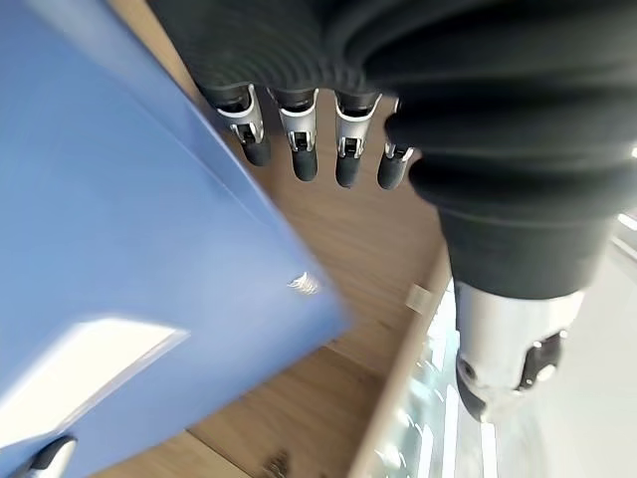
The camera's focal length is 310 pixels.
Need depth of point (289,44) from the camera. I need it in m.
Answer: 0.061
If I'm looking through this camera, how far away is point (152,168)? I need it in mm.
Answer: 93
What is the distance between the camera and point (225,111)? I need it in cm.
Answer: 12.5
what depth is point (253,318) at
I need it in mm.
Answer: 199
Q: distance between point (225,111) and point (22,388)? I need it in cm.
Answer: 15.1
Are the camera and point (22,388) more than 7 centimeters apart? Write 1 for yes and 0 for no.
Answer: 1
